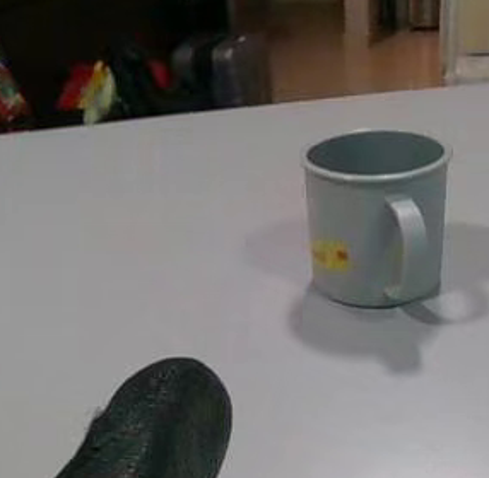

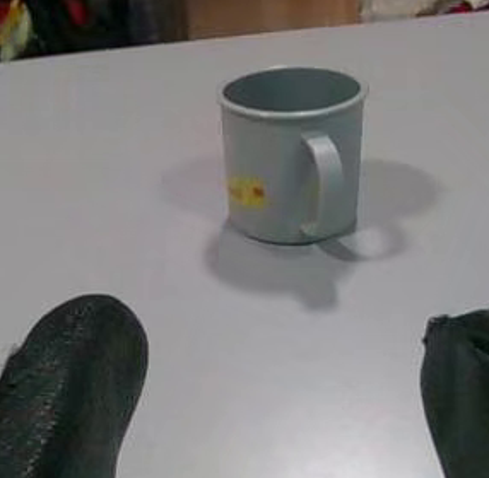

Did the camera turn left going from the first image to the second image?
no
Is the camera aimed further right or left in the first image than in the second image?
left
